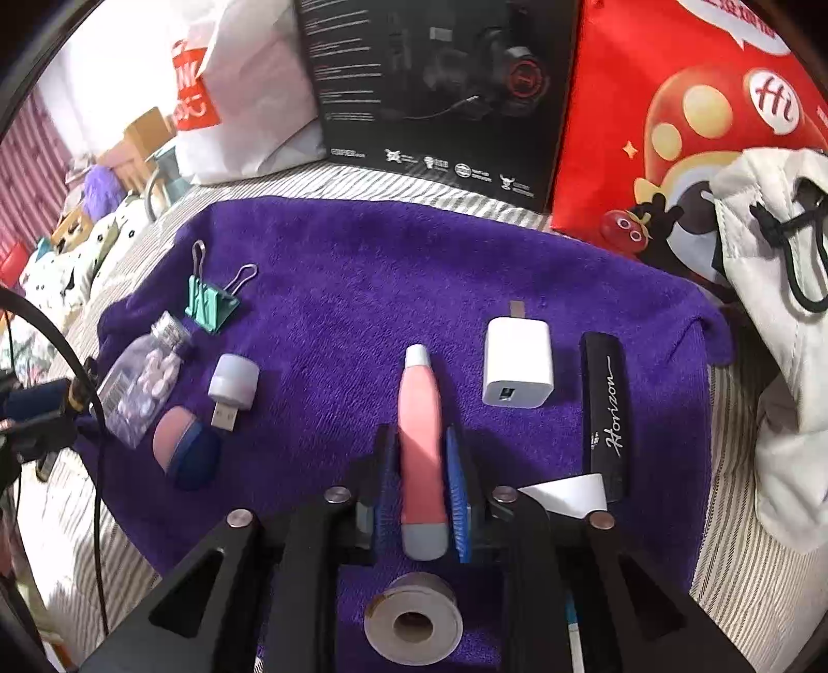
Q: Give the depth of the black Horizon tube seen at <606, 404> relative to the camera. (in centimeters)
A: 11.8 cm
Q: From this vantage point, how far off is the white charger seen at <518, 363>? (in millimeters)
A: 114 mm
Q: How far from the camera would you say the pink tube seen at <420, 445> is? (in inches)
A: 4.6 in
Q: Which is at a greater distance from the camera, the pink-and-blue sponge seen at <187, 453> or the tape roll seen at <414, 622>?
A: The pink-and-blue sponge
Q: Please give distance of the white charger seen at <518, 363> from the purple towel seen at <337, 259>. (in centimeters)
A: 12.4 cm
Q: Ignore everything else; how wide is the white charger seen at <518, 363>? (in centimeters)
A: 2.6 cm
